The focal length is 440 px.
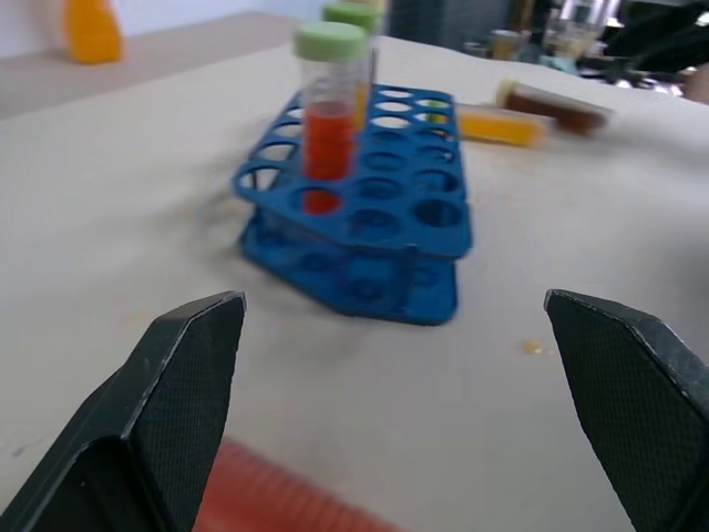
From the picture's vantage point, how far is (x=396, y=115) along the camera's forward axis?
333 millimetres

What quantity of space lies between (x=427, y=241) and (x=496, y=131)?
0.831ft

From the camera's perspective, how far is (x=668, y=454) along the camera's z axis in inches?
2.45

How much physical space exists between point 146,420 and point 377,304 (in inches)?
6.78

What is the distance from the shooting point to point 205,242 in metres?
0.264

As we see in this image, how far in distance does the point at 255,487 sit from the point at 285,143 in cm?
21.2

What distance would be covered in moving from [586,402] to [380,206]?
156mm

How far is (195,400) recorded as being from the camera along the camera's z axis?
2.91 inches

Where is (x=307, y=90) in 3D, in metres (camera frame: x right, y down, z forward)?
(-0.024, -0.089, 0.219)

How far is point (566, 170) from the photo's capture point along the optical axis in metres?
0.377

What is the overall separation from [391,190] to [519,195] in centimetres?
14.0

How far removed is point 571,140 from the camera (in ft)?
1.416

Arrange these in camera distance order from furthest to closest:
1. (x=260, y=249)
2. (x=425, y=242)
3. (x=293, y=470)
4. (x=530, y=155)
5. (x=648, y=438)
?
(x=530, y=155)
(x=260, y=249)
(x=425, y=242)
(x=293, y=470)
(x=648, y=438)

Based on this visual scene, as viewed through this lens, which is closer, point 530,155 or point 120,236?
point 120,236

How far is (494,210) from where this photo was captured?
0.318 m

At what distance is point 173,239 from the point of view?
263 mm

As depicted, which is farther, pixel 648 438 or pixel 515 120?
pixel 515 120

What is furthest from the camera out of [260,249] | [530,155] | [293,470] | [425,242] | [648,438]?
[530,155]

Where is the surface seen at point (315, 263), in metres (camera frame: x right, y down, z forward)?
(-0.022, -0.002, 0.251)

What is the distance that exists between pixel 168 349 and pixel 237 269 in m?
0.183

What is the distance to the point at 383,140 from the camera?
0.303 metres

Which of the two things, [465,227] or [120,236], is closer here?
[465,227]

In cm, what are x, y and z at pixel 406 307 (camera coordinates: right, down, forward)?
(2.6, 2.1, 22.4)
